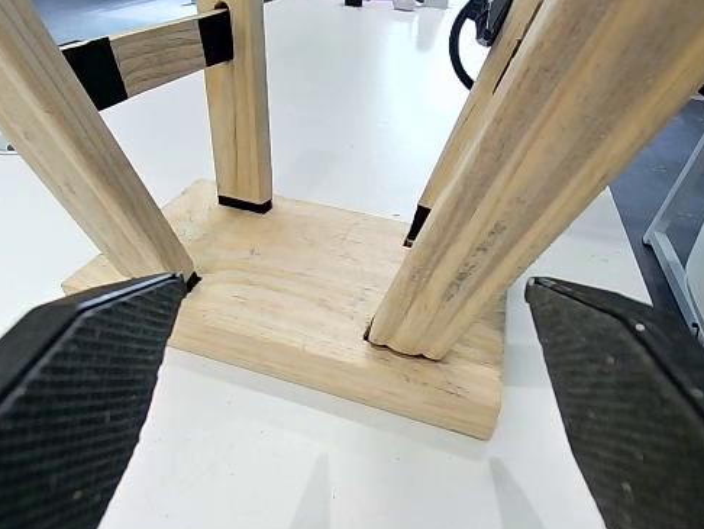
Operator: Determine whether the spot at pixel <203, 312> is located at a distance greater than 10 centimetres from the camera.
Robot: yep
Operator: which is nearer, the spot at pixel <491, 516> or the spot at pixel <286, 247>
Robot: the spot at pixel <491, 516>
Operator: What's the depth to the spot at pixel <648, 44>?
Robot: 9.2 centimetres
Operator: How far is the spot at pixel <648, 44> to the spot at pixel <203, 312>?
Robot: 20.4 centimetres
Operator: Could you work out the distance between the spot at pixel <286, 247> and the spot at pixel <528, 93>?
Robot: 18.7 centimetres
